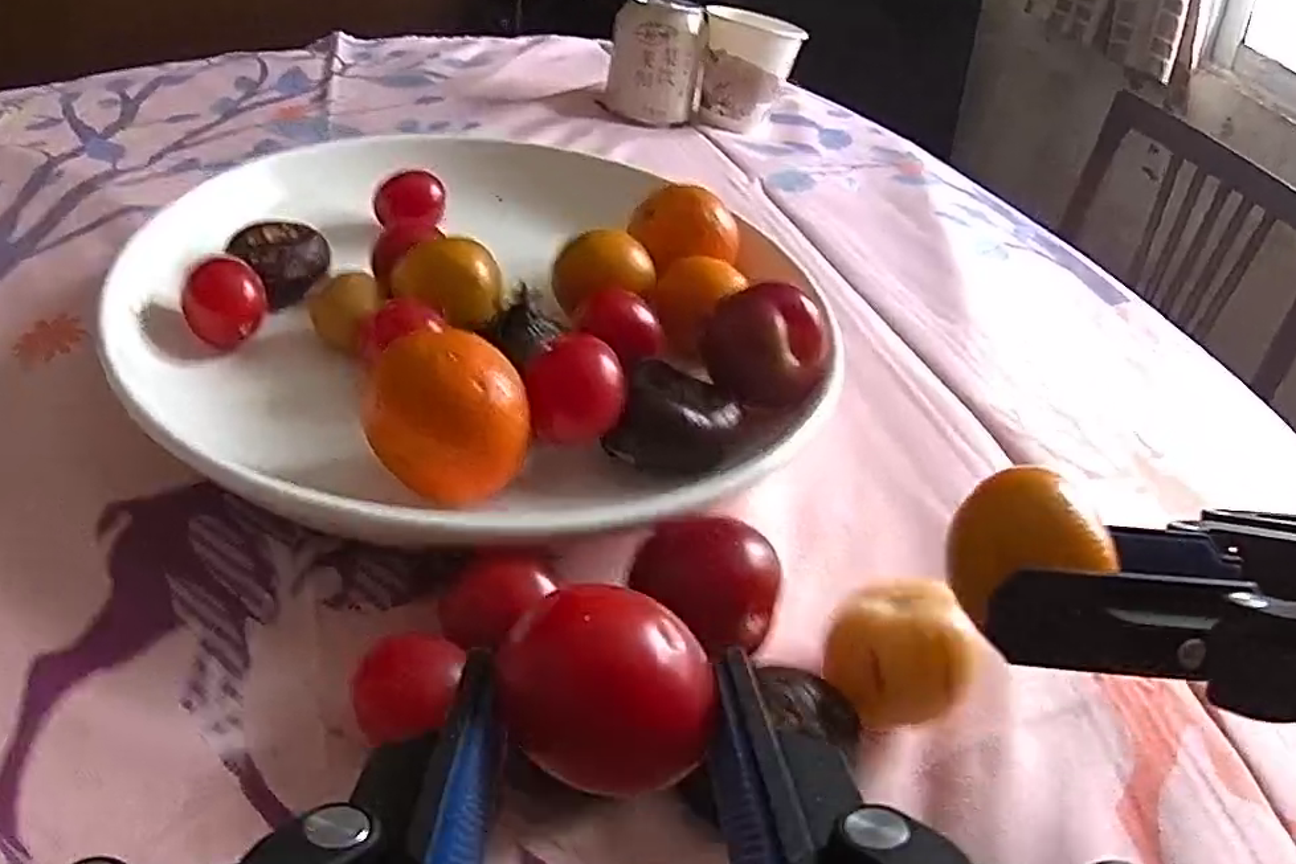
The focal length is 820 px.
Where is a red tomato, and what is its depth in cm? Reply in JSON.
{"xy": [602, 682], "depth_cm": 10.3}
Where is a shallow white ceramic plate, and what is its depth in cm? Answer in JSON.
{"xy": [265, 420], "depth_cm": 23.5}
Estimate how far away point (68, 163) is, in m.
0.384
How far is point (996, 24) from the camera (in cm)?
137.9
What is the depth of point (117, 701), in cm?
16.5
